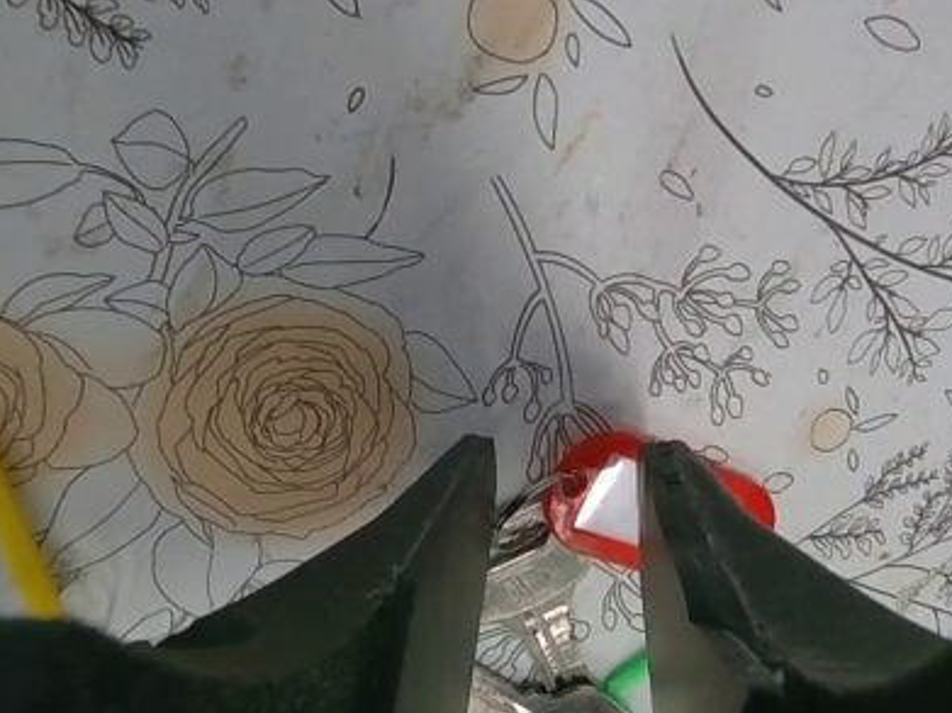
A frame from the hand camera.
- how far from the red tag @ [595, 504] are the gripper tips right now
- 13 millimeters
